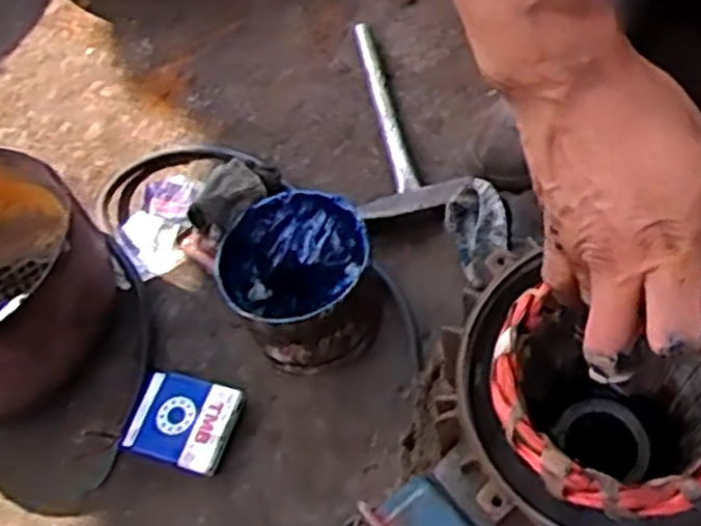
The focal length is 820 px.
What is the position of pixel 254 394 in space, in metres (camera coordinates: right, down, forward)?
(-0.077, 0.107, 0.719)

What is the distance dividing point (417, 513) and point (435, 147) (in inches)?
18.45

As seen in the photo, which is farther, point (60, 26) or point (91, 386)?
point (60, 26)

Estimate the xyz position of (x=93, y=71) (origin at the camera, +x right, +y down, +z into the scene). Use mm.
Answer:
(-288, -221, 961)

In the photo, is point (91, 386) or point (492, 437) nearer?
point (492, 437)

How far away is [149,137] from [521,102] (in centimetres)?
62.6

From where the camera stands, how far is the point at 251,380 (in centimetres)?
72.4

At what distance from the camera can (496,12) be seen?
328 millimetres

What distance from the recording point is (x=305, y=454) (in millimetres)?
696

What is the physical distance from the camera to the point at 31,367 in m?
0.700

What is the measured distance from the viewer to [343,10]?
3.083 feet

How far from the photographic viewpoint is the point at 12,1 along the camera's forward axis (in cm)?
110.9

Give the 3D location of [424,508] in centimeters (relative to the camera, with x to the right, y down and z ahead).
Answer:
(3.9, 12.3, 42.9)

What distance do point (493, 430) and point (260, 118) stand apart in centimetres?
53.5

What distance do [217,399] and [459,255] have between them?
237mm

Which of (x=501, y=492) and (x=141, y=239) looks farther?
(x=141, y=239)

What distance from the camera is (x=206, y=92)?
3.010 ft

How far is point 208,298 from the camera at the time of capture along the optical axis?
0.792 metres

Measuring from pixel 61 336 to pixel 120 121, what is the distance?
0.987 feet

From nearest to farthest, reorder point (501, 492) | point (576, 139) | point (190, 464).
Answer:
point (576, 139) → point (501, 492) → point (190, 464)

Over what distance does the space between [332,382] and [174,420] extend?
12.7cm

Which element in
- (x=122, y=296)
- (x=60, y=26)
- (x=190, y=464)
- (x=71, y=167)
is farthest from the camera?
(x=60, y=26)

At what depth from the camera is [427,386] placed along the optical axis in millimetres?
616
